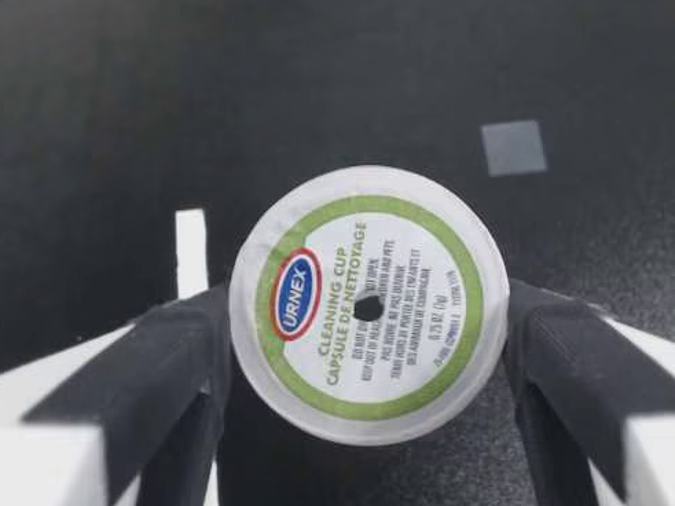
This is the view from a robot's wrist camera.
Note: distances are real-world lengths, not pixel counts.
Length of the straight line joining point (90, 268) and point (381, 233)? Round it. Answer: 6 in
distance camera point (470, 164)
Round it. Answer: 11 in
Figure out whether point (485, 286) or point (458, 169) is nearer the camera. Answer: point (485, 286)
quick check: point (626, 303) or point (381, 233) closer to cam? Answer: point (381, 233)
